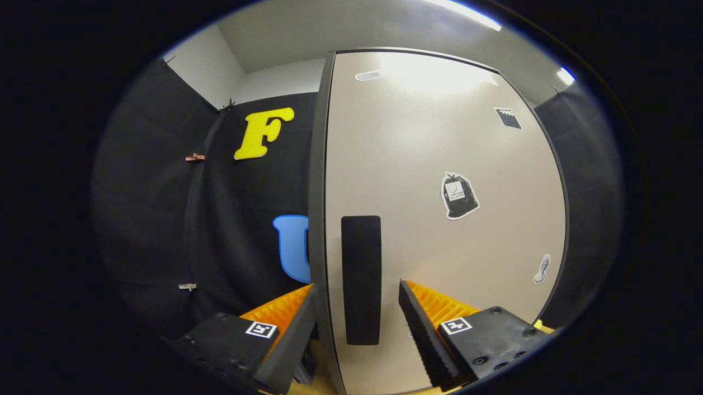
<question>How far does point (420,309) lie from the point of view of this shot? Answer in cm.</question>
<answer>About 8.3 centimeters.</answer>
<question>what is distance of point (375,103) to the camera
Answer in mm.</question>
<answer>About 194 millimeters.</answer>
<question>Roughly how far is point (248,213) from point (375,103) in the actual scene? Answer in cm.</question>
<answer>About 72.3 centimeters.</answer>
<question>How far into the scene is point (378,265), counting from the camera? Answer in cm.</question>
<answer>About 13.3 centimeters.</answer>
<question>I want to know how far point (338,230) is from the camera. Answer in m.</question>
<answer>About 0.169 meters.</answer>
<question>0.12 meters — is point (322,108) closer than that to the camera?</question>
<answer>No.</answer>
